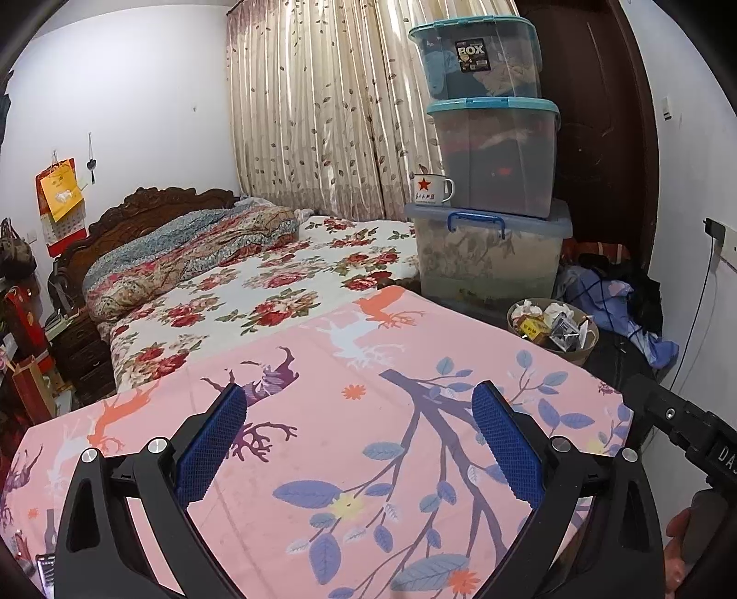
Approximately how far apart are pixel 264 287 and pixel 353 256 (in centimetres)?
39.8

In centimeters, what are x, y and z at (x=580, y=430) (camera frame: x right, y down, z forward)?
(28.2, 15.6, 25.7)

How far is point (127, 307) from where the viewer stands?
1.008m

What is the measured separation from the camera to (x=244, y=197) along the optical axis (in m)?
2.265

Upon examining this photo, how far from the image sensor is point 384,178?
1474 mm

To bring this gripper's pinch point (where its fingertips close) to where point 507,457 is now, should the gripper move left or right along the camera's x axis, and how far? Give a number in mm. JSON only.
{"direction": "right", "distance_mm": 50}

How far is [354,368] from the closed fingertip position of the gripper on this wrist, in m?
0.321

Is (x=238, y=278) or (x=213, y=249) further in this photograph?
(x=213, y=249)

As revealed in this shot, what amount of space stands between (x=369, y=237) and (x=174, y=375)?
3.736ft

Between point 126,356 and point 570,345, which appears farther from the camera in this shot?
point 126,356

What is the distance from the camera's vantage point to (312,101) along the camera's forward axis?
57.56 inches

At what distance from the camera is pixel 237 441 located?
31.7 centimetres

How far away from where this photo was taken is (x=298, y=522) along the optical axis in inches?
8.60

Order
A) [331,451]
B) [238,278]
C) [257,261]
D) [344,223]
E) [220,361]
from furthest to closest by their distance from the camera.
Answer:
[344,223]
[257,261]
[238,278]
[220,361]
[331,451]

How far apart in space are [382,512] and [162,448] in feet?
0.793

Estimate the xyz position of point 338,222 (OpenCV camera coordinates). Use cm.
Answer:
(-14.2, -53.8, 169.4)

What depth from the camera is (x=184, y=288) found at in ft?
3.902

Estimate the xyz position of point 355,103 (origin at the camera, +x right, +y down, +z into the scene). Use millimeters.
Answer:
(-36, -1186, 1318)

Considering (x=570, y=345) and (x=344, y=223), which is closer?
(x=570, y=345)

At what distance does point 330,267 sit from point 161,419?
33.40 inches

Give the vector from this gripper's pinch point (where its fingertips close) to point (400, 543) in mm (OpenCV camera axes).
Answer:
(37, 181, 63)

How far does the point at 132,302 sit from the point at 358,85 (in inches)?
65.36

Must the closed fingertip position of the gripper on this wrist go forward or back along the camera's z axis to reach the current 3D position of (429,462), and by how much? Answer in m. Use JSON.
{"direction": "forward", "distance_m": 0.143}

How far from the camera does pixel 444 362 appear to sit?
0.430 metres

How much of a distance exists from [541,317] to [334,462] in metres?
0.469

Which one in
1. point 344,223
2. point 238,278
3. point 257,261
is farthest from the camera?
point 344,223

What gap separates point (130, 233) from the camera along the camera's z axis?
159.3 centimetres
